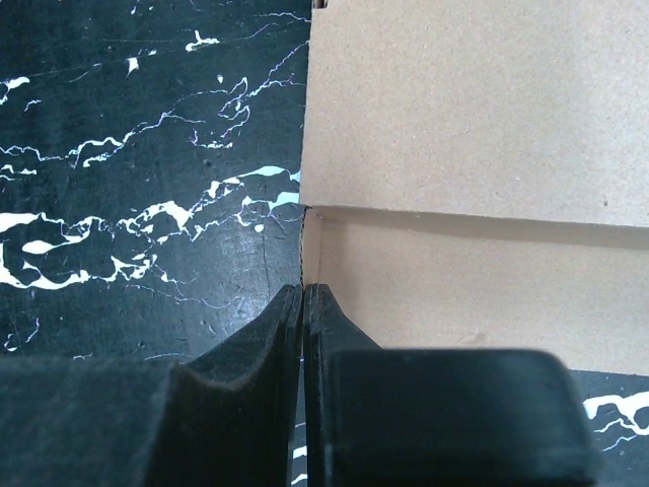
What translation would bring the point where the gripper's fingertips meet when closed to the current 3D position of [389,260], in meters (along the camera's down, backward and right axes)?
(-0.011, -0.032, 0.037)

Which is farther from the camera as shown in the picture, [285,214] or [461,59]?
[285,214]

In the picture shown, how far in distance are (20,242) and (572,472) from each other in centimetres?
23.6

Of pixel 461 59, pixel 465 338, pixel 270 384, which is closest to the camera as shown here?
pixel 270 384

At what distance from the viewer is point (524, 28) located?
0.132m

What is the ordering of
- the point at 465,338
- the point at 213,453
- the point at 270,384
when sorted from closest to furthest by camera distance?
the point at 213,453 < the point at 270,384 < the point at 465,338

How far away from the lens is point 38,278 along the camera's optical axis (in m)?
0.194

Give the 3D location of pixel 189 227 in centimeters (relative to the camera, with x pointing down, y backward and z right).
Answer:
(-0.9, -18.9, -6.5)

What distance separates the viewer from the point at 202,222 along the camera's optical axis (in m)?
0.189

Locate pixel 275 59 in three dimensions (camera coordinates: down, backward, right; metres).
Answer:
(-0.087, -0.184, -0.023)

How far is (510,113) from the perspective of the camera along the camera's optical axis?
5.17 inches

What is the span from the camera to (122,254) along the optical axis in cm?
19.1

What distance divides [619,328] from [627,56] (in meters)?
0.113

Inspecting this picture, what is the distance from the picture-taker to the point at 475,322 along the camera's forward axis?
0.180m

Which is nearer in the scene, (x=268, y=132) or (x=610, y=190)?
(x=610, y=190)

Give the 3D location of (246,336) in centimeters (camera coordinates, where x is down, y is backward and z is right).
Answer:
(2.1, -9.2, -1.8)

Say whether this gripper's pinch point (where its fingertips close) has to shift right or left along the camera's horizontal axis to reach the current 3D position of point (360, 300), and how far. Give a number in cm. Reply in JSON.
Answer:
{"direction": "right", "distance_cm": 2.4}

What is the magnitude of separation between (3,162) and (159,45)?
96mm

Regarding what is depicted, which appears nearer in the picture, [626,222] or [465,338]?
[626,222]

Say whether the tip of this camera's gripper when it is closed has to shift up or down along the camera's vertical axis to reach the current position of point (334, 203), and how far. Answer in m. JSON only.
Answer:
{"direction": "up", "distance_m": 0.031}

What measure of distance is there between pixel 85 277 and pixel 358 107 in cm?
15.4

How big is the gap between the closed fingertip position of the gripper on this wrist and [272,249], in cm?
4.4

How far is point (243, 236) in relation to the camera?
0.615 feet

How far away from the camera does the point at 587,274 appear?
0.574 feet

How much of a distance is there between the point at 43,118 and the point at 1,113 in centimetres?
2.1

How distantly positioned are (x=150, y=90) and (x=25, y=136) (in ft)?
0.217

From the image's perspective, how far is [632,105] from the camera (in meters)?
0.133
